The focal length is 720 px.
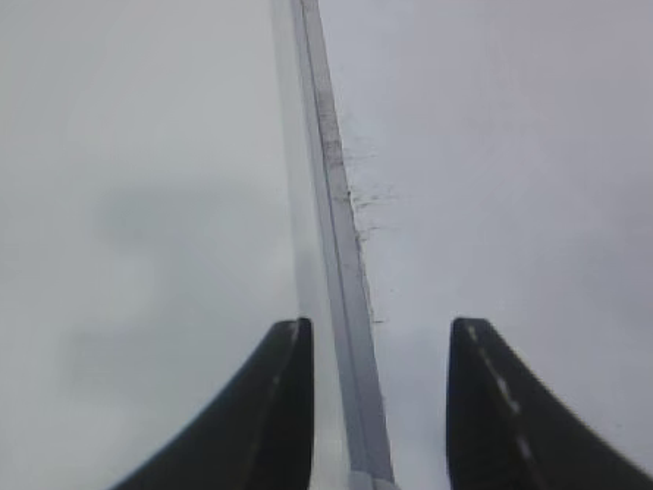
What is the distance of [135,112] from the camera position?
44.9 cm

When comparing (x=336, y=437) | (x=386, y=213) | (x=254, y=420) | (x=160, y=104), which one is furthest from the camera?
(x=160, y=104)

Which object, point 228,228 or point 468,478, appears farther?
point 228,228

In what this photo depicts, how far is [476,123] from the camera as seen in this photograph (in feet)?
1.340

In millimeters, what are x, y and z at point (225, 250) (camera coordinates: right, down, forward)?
(-53, 2, 386)

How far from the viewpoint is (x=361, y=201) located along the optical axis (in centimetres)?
38.6

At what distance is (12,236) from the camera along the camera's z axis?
0.405 m

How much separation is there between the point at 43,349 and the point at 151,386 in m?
0.060

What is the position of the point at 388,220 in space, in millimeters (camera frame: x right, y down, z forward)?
(32, -13, 377)

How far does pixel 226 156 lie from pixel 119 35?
0.140 metres

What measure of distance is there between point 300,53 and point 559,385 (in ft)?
0.856

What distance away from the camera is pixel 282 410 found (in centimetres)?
9.1

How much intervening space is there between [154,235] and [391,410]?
16.1cm

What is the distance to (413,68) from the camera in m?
0.438

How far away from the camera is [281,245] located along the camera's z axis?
38.3 centimetres

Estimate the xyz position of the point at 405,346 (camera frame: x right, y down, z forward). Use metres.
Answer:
(0.037, 0.047, 0.337)

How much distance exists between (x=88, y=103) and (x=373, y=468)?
28.8 cm

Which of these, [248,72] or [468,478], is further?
[248,72]

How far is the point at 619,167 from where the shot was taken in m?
0.381

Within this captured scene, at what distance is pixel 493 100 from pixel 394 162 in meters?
0.075

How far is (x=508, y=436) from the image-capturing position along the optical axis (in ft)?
0.273

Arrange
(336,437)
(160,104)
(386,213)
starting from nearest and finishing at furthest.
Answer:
1. (336,437)
2. (386,213)
3. (160,104)

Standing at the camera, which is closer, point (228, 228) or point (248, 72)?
point (228, 228)
